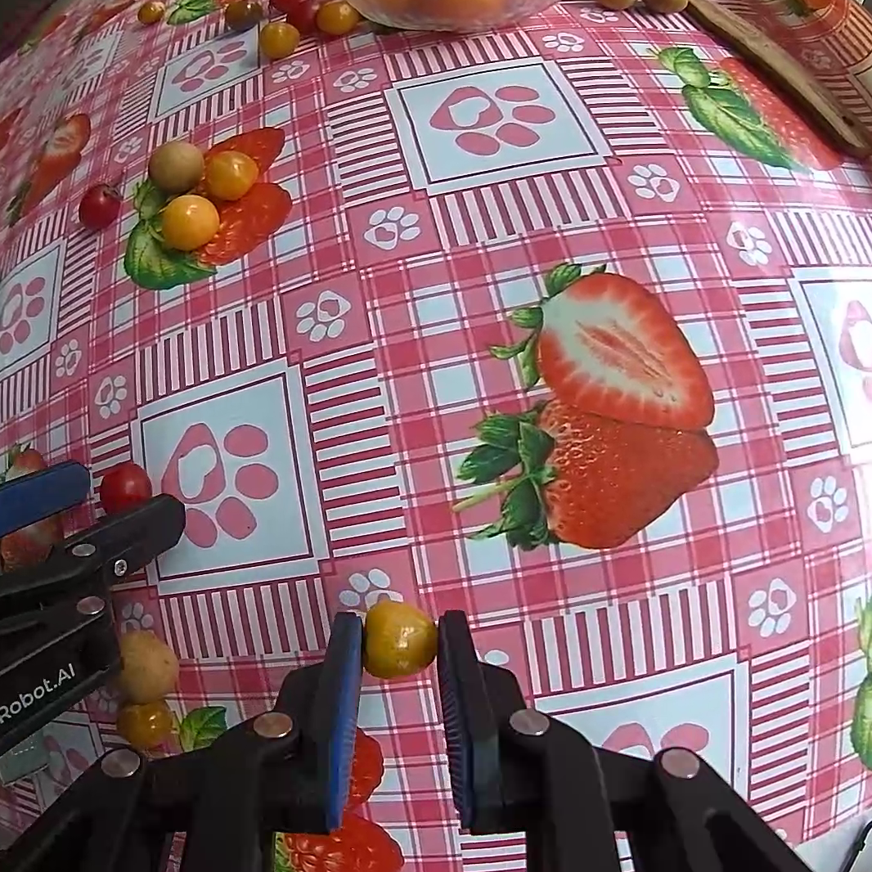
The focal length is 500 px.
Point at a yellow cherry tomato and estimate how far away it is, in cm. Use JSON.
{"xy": [397, 631], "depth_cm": 11.5}
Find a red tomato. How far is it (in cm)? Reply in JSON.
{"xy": [124, 484], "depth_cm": 15.7}
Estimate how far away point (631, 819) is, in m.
0.063
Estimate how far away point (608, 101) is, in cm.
14.0
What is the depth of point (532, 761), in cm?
6.9
